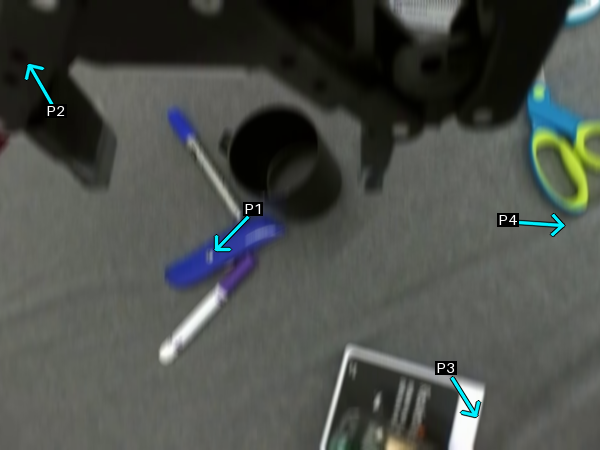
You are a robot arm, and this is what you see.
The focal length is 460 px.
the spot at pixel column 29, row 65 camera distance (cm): 8.8
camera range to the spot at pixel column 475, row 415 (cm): 37.9
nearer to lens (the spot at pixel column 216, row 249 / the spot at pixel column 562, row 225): spot at pixel column 562, row 225
